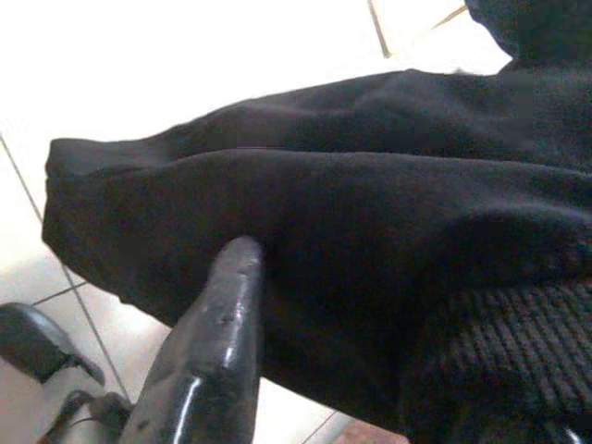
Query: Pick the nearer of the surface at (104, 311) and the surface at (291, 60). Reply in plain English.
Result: The surface at (104, 311) and the surface at (291, 60) differ in depth, and the closer of them is the surface at (104, 311).
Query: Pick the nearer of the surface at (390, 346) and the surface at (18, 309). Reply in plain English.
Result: The surface at (390, 346) and the surface at (18, 309) differ in depth, and the closer of them is the surface at (390, 346).
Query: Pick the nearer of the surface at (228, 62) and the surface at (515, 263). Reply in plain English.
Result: The surface at (228, 62) and the surface at (515, 263) differ in depth, and the closer of them is the surface at (515, 263).
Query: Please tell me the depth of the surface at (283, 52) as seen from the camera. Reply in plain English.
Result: Looking through the camera, the surface at (283, 52) is about 81.4 cm away.
